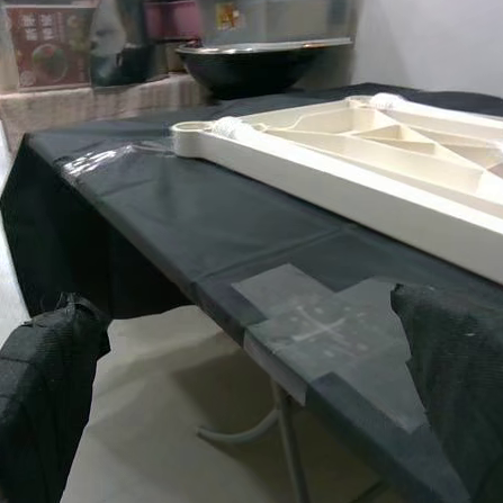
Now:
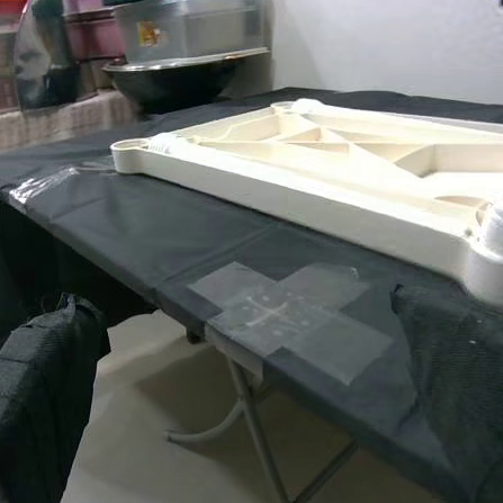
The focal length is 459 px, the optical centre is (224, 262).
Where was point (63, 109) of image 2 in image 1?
[133, 89]
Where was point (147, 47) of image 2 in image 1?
[224, 30]
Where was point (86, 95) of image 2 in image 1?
[157, 76]
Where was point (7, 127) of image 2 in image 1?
[76, 102]
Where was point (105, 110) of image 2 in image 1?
[174, 93]
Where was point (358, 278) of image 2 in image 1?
hidden
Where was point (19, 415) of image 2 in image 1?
on the gripper
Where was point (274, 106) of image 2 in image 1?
[349, 99]
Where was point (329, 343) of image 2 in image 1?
[391, 376]
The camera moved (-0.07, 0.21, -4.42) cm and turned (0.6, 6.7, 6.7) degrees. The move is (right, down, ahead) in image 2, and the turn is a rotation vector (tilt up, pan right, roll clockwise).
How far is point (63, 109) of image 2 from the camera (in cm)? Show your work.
In image 1: (133, 89)
Lens distortion: small
With the camera's turn undone = (133, 89) rotated by (-0.6, -6.7, -6.7) degrees = (56, 104)
Parallax in x = 56 - 63 = -7 px, too small to triangulate
Estimated depth ≈ 125.6 cm
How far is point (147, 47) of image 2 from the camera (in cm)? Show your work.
In image 1: (224, 30)
Lens distortion: small
With the camera's turn undone = (224, 30) rotated by (-0.6, -6.7, -6.7) degrees = (143, 38)
Parallax in y = 38 - 47 = -9 px, too small to triangulate
Estimated depth ≈ 114.5 cm
